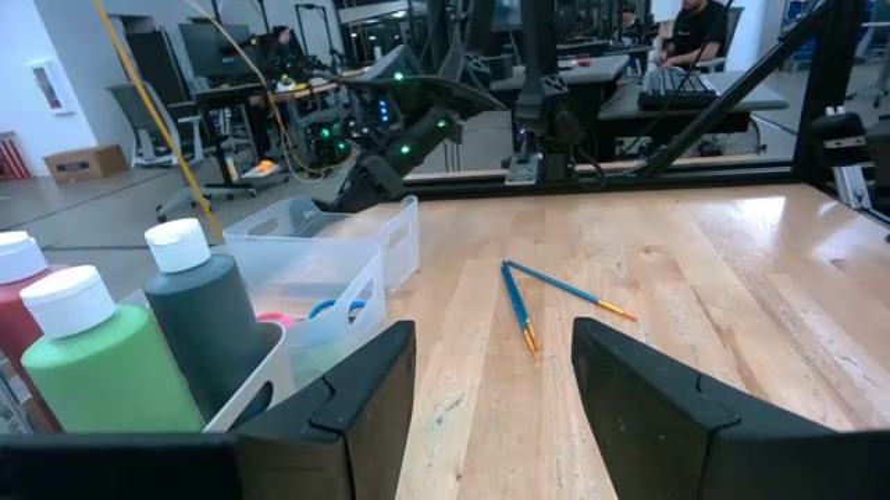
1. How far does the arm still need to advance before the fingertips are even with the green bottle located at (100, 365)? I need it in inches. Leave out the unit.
3
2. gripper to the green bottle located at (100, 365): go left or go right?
left
